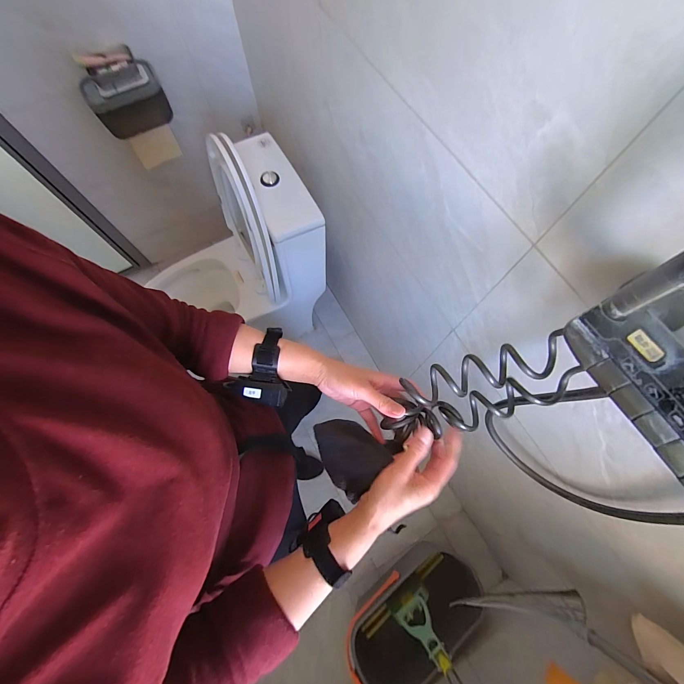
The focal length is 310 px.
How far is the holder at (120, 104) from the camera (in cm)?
94.5
